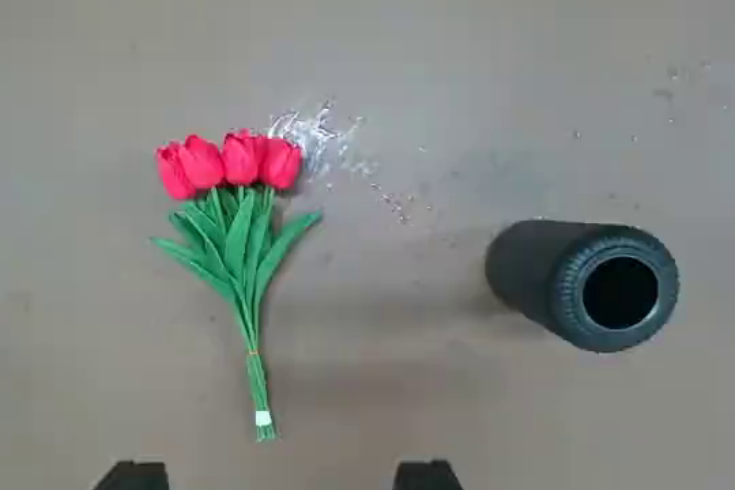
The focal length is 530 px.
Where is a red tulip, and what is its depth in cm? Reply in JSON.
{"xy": [281, 166], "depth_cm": 51.2}
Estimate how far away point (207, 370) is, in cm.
59.9
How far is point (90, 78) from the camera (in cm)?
54.5
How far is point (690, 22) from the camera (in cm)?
50.9
